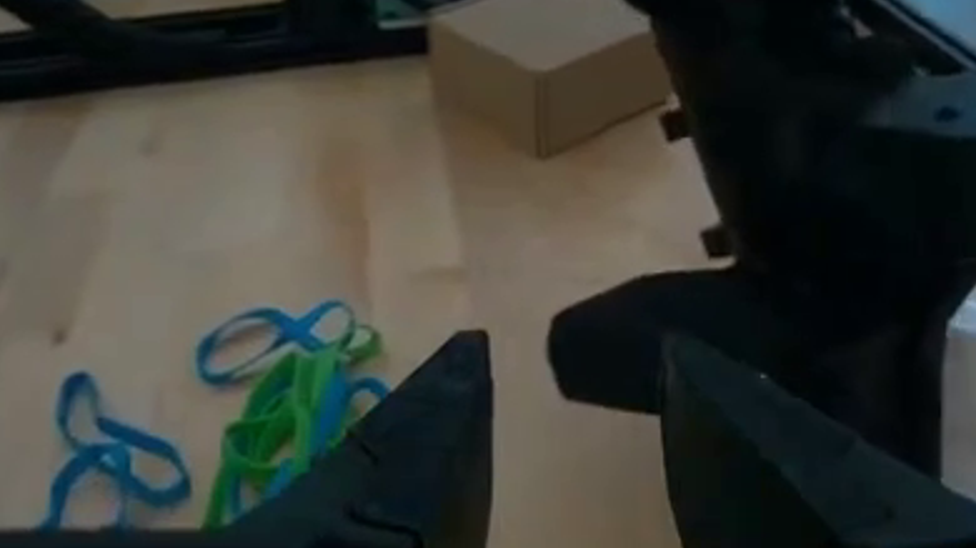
Query: How far am I from the small cardboard box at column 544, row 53, measured at the fingertips? I need it in cm. Answer in JSON.
Result: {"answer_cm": 33.7}
